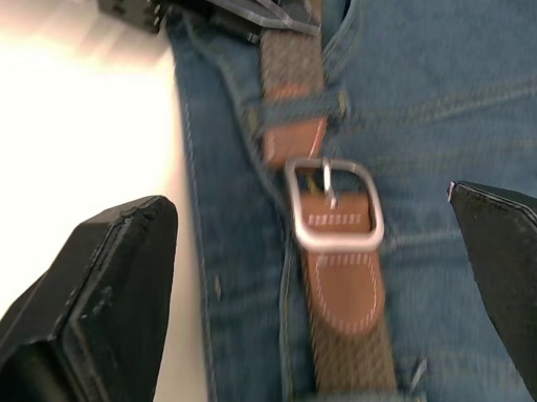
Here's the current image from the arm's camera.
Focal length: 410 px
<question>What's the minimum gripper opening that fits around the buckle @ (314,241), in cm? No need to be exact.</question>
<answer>3 centimeters</answer>
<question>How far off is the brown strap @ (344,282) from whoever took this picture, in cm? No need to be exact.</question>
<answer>14 centimeters</answer>
